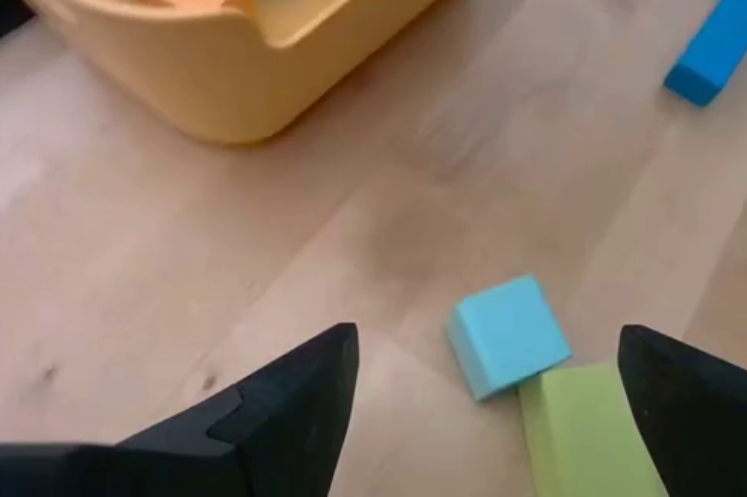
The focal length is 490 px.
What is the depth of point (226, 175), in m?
0.195
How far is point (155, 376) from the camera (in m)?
0.165
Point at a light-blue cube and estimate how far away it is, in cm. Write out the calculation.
Location: (505, 332)
Edge pixels: (484, 291), (524, 378)
Apparent size = sqrt((524 - 484)^2 + (378 - 291)^2) = 96 px
Real size ≈ 3.0 cm
Depth = focal length * real size / apparent size = 490 * 3.0 / 96 = 15.3 cm
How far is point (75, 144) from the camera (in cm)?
19.1
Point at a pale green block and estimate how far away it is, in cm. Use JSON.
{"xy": [596, 476], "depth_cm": 14.2}
